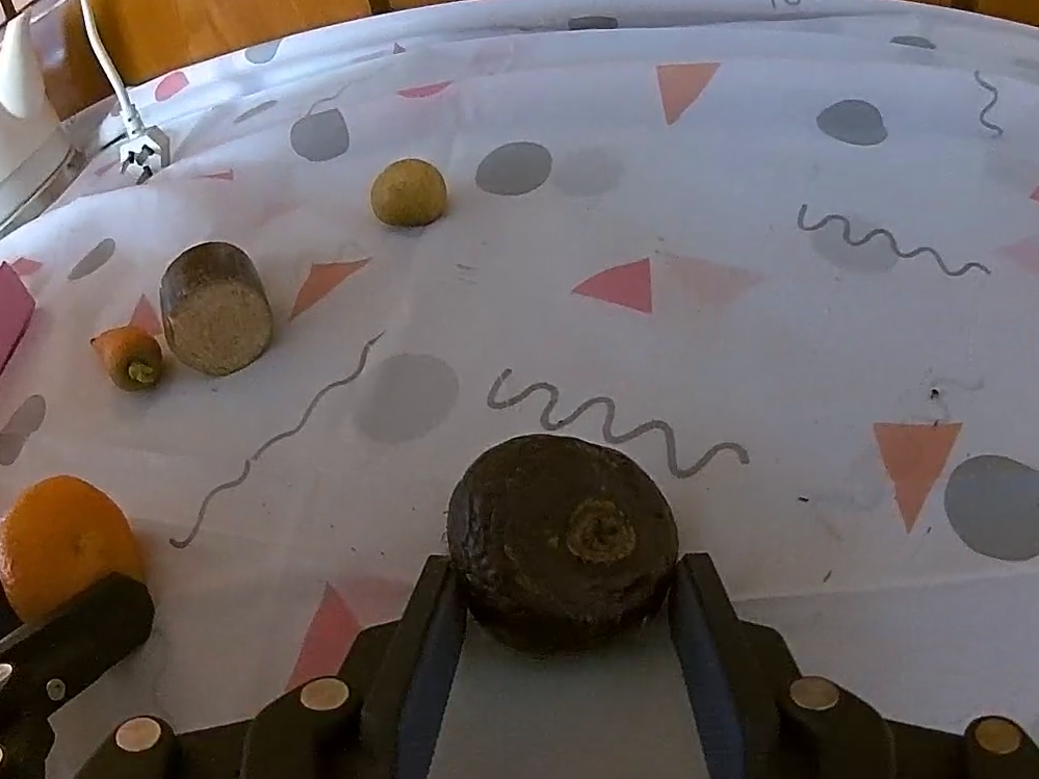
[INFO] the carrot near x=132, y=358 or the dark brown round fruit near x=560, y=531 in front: The dark brown round fruit
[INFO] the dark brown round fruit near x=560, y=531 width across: 0.041 m
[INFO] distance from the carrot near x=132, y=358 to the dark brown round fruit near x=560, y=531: 0.153 m
